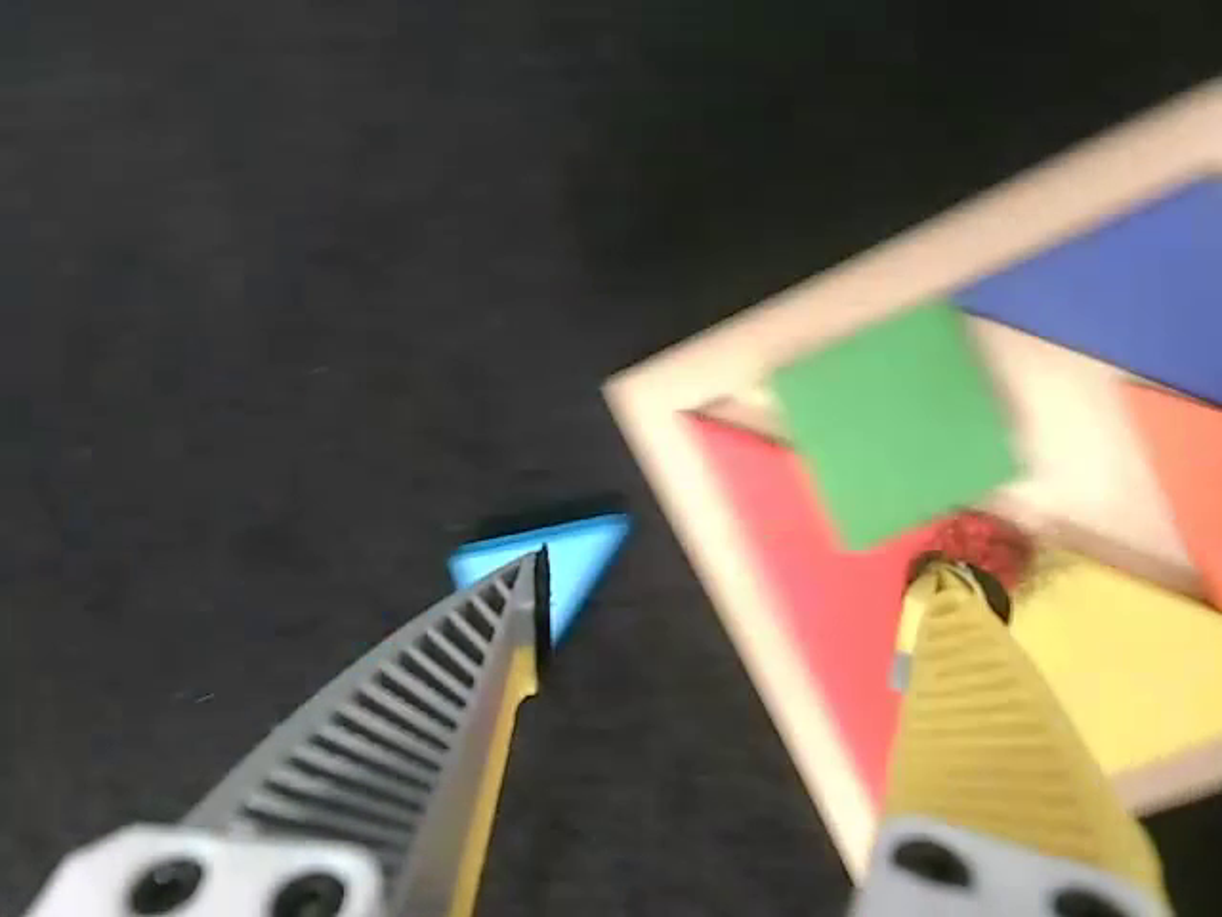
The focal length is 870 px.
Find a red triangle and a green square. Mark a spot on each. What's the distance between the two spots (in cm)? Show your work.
Red triangle: pixel (837, 593), depth: about 16.4 cm
Green square: pixel (892, 411), depth: about 15.5 cm
Difference across the image: about 3.5 cm
Depth difference = 16.4 - 15.5 = 0.9 cm
Total distance = sqrt(difference across the image^2 + depth difference^2) = sqrt(3.5^2 + 0.9^2) = 3.6 cm
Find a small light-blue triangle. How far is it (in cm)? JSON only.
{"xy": [583, 545], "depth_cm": 16.8}
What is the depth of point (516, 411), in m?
0.174
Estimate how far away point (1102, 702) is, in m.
0.164
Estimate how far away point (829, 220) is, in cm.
15.9
